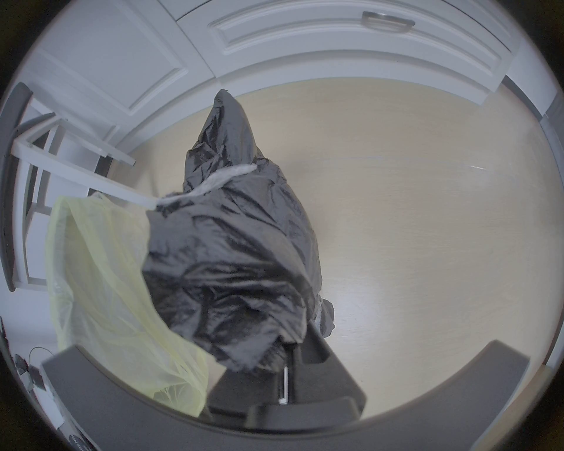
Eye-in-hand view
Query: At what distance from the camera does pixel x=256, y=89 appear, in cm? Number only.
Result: 32.6
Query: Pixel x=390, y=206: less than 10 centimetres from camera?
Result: no
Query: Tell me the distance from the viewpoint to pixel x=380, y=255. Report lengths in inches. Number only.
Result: 7.9
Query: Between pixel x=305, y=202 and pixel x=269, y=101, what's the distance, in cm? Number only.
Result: 28.1
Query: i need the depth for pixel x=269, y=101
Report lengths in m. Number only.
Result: 0.308
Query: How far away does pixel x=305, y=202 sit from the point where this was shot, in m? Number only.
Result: 0.243
